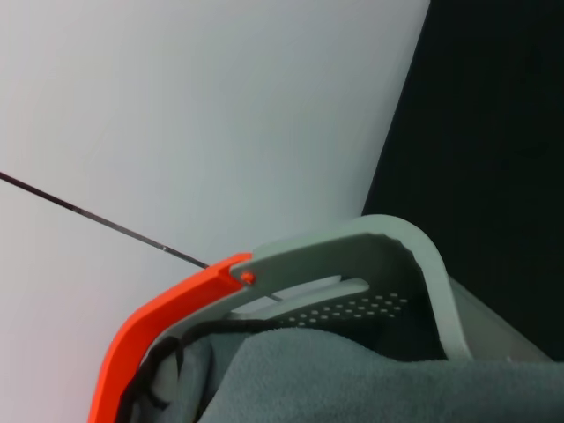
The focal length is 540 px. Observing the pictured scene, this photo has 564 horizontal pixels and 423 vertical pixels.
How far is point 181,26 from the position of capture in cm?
43.2

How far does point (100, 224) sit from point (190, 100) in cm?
12.2

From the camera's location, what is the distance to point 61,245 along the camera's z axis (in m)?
0.417

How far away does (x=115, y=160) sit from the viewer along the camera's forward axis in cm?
41.5

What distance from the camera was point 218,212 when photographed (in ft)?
1.450

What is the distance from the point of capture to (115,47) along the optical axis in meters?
0.423

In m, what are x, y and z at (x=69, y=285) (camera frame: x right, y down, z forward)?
(-0.160, 0.056, 0.418)

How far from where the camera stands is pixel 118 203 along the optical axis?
41.9 centimetres

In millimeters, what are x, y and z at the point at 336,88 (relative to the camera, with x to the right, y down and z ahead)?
(55, -114, 490)

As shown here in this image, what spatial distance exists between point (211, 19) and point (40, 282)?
9.71 inches

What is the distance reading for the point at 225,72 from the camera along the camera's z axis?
43.6 centimetres

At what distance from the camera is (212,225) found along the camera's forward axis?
1.450 feet

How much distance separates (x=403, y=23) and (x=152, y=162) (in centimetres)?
26.8

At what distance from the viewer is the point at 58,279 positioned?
41.7 centimetres

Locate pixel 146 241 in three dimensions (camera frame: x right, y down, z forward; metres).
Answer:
(-0.103, 0.022, 0.430)

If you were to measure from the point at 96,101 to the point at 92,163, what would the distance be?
4.9 centimetres

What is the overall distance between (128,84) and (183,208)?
0.106 metres

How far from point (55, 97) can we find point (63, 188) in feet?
0.228
